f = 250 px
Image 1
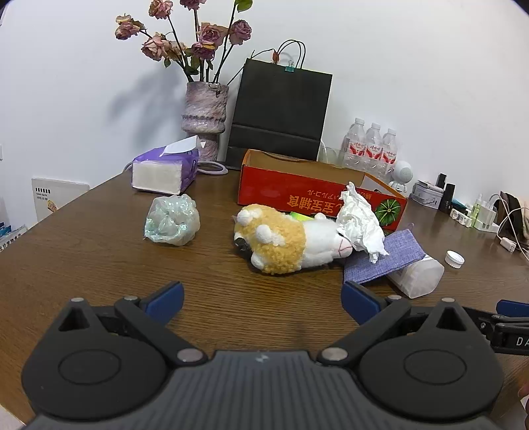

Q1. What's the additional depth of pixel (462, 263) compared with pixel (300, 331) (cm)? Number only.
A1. 14.5

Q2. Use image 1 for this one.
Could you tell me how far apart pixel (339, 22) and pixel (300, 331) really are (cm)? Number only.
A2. 90.2

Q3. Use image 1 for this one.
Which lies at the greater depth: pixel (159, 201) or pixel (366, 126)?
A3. pixel (366, 126)

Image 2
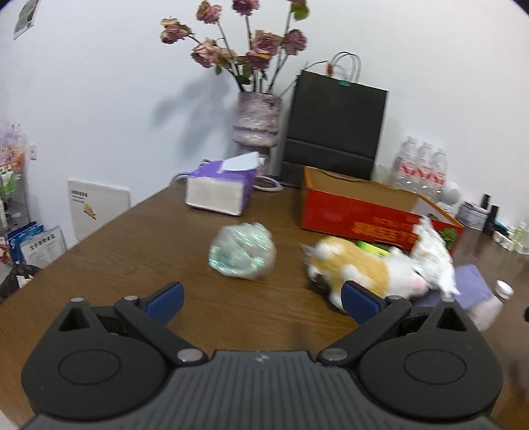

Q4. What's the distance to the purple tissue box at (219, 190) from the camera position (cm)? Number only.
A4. 41.1

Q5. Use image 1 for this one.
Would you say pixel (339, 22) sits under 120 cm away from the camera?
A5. yes

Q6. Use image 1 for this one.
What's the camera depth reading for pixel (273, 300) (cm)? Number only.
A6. 22.9

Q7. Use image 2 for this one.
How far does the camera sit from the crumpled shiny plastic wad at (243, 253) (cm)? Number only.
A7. 25.5

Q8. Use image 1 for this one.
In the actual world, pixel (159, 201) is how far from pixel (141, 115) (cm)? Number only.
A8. 66.1

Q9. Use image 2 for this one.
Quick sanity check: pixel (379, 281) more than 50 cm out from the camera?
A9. no

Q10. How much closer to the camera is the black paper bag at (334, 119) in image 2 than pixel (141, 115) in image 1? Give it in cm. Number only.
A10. 13.1

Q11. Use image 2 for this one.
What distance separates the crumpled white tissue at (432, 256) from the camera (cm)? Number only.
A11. 23.2

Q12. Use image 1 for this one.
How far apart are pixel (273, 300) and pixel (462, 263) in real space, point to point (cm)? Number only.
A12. 37.6

